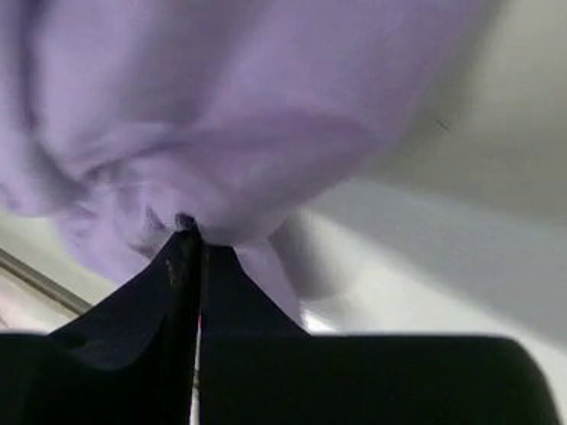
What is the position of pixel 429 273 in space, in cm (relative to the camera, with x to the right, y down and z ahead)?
(3.7, 1.5, 15.9)

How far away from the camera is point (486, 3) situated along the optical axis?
99 millimetres

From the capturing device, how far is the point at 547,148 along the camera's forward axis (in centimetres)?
11.4

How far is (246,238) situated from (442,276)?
0.167ft

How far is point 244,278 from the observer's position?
0.343 ft

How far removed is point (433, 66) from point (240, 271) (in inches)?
2.01

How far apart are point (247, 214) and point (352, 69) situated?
44 mm

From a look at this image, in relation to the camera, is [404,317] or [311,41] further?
[404,317]

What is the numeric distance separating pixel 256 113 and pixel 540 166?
0.181 feet

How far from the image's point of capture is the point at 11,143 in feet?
0.476

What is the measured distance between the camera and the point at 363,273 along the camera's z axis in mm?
173

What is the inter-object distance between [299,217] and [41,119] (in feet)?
0.242

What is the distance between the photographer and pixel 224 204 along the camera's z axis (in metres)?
0.134

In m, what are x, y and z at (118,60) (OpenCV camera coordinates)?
(-0.033, -0.030, 0.114)

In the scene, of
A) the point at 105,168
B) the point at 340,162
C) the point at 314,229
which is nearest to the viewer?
the point at 340,162

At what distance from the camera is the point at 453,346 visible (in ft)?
0.118

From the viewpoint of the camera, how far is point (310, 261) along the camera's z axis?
0.603ft

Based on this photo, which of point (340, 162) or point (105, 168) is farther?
point (105, 168)

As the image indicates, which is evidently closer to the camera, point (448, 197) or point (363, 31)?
point (363, 31)

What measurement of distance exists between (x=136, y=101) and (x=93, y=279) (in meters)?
0.196

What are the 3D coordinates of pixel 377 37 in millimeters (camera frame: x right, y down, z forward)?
(16, -31, 105)

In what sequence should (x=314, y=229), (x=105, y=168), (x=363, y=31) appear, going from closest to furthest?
(x=363, y=31), (x=105, y=168), (x=314, y=229)

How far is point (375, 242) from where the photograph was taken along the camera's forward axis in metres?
0.161
